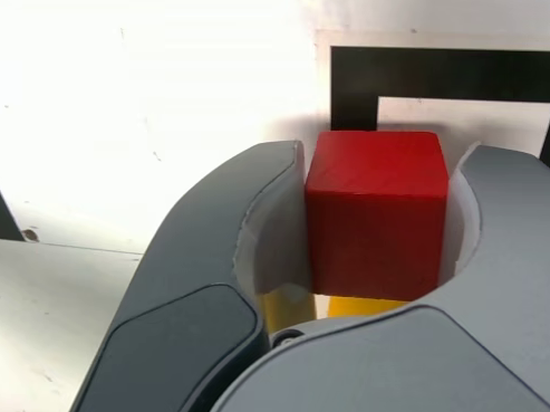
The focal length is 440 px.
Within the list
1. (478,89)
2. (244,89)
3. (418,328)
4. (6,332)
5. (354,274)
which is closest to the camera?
(418,328)

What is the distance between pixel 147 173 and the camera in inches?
7.98

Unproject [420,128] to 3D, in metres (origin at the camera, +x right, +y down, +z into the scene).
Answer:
(0.055, -0.029, 0.161)

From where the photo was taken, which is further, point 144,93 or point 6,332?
point 6,332

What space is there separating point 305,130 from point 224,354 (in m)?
0.119

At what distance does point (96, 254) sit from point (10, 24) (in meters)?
0.120

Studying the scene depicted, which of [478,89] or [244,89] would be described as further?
[244,89]

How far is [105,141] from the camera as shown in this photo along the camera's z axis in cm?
19.7

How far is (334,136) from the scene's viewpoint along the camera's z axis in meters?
0.142

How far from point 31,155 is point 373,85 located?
16.2 cm

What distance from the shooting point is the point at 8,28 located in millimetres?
175

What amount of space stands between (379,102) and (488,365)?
4.72 inches

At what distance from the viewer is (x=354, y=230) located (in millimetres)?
119

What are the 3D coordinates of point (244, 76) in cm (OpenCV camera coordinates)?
(-1.1, -4.9, 16.4)

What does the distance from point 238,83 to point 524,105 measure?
10.5 centimetres

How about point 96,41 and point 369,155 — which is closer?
point 369,155

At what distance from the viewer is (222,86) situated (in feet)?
0.554

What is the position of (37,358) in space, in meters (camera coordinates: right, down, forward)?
(-0.169, 0.109, 0.326)

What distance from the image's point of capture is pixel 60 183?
21.9cm

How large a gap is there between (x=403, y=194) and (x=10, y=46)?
0.551ft

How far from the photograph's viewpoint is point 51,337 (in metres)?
0.305

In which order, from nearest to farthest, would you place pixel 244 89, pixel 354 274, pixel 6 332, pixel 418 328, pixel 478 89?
pixel 418 328
pixel 354 274
pixel 478 89
pixel 244 89
pixel 6 332

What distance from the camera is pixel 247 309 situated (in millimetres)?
73
